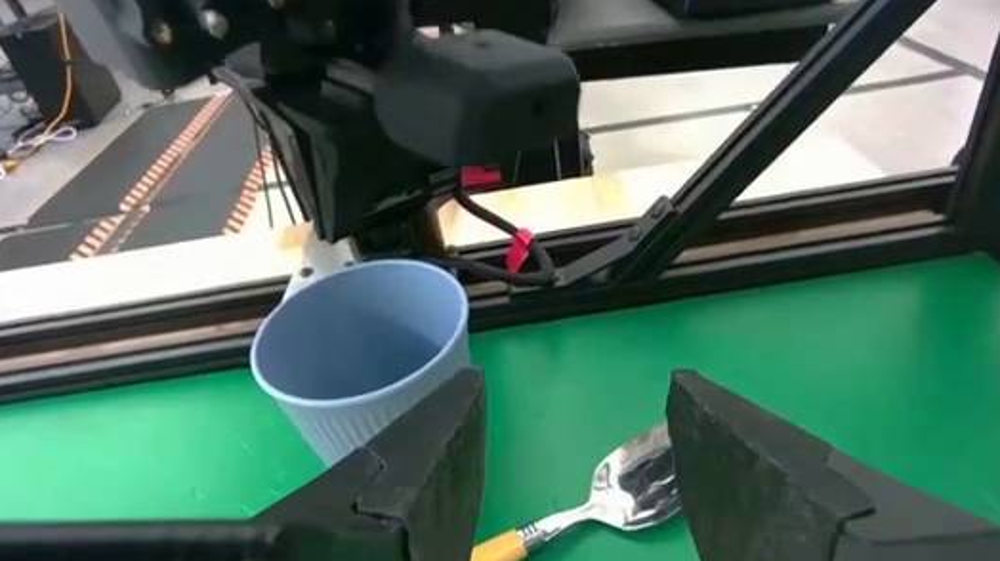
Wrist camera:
- Zoomed in at the bottom of this image and scrolling up, which of the spoon at (590, 510) or the cup at (367, 352) comes into view first?
= the spoon
- In a mirrored, selfie-style preview of this shot, which way from the cup at (367, 352) is the spoon at (590, 510): left or right?
= left
- Viewing the camera frame correctly, on which side of the gripper is the cup at (367, 352), left or right?
= left
